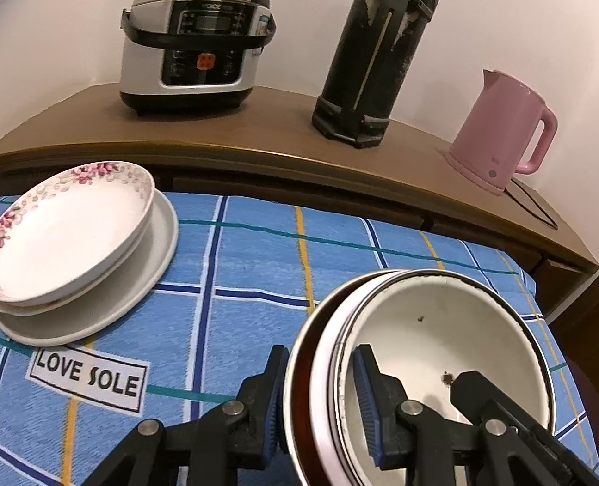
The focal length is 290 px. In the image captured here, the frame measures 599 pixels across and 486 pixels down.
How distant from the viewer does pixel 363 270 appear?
255 millimetres

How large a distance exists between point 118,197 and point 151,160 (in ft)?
0.24

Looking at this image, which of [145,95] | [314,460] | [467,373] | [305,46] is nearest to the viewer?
[314,460]

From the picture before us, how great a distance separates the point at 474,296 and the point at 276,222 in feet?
0.65

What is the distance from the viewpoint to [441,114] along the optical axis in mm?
637

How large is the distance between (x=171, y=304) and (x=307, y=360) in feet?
0.45

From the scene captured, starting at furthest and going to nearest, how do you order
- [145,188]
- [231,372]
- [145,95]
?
[145,95]
[145,188]
[231,372]

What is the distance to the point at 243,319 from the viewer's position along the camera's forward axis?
188mm

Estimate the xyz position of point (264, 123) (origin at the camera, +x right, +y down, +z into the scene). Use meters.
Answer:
(-0.050, -0.169, 0.372)

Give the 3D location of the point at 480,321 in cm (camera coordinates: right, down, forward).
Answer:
(8.8, 3.6, 11.4)

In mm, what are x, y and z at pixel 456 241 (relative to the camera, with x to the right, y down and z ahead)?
(216, -8, 350)

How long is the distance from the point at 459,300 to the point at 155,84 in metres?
0.38

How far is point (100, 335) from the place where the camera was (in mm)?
150

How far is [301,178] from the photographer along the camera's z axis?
316 millimetres

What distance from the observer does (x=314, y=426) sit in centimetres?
6.5

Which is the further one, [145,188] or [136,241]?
[145,188]

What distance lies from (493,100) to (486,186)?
0.17m

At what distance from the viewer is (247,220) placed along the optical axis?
0.27 metres

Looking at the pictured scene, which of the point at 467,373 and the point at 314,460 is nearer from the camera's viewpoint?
the point at 314,460

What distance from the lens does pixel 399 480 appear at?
0.09 metres

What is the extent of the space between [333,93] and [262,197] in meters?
0.18

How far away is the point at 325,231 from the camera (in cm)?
28.6
